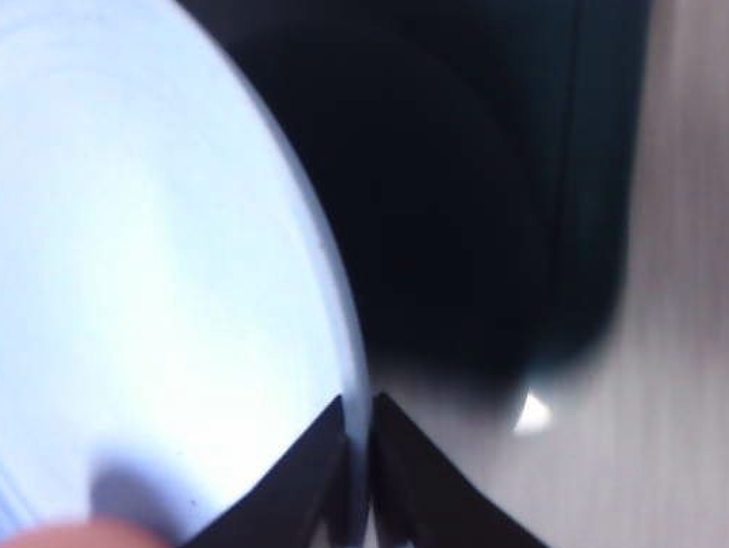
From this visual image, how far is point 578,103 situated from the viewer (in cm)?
13.0

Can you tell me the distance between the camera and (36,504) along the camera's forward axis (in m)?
0.192

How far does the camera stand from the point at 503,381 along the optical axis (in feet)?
0.490

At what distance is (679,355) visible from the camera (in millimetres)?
132

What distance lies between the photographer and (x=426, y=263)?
0.503 ft

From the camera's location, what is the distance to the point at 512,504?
156 millimetres

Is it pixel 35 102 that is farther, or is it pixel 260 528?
pixel 35 102

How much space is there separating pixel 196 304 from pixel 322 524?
3.07 inches

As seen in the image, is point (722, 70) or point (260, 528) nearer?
point (260, 528)

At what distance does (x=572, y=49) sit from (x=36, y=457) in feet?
0.592

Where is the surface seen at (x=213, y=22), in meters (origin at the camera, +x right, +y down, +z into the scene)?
(-0.042, -0.070, 0.178)

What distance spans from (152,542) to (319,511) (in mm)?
105

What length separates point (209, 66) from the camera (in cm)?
10.3

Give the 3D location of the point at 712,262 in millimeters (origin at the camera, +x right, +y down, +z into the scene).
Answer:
(68, -2, 127)

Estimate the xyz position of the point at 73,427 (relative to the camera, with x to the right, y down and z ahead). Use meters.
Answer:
(-0.081, 0.042, 0.181)

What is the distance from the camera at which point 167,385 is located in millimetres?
156

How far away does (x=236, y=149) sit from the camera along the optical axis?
0.126 m

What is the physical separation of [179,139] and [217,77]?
0.037 metres

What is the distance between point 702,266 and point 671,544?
0.059 meters

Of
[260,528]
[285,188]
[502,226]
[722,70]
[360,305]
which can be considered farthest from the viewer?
[360,305]

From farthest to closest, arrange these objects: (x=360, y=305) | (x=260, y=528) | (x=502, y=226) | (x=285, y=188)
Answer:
1. (x=360, y=305)
2. (x=502, y=226)
3. (x=285, y=188)
4. (x=260, y=528)

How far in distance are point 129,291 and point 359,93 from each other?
74mm

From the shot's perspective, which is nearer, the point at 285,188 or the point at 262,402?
the point at 285,188
